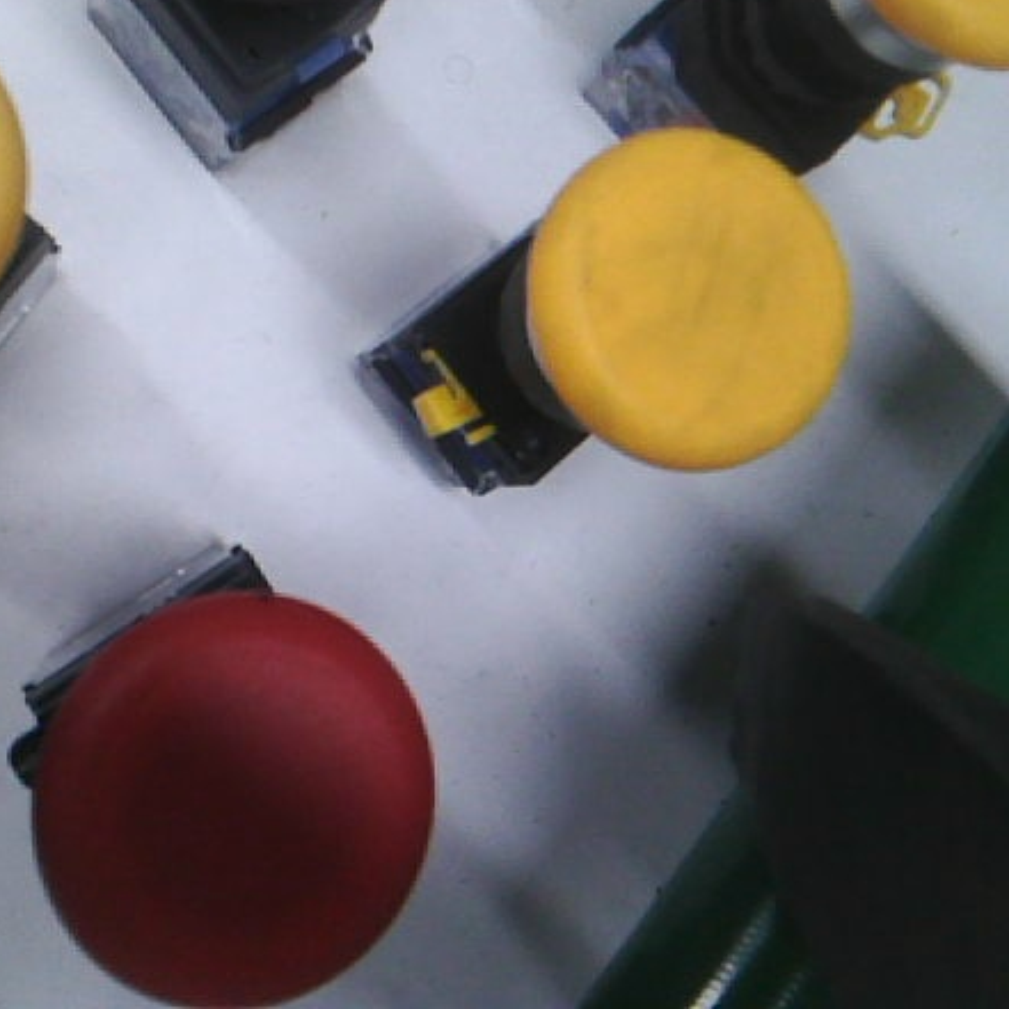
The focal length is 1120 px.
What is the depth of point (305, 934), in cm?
10.6
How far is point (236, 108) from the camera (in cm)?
16.1
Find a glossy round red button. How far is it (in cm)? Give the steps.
Pixel: (234, 785)
Opposite edges: (35, 799), (433, 799)
Size in pixels = 433 - 35 = 398 px
Actual size ≈ 3.8 cm
Distance = focal length · actual size / size in pixels = 1120 · 3.8 / 398 = 10.7 cm
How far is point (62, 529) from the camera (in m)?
0.177
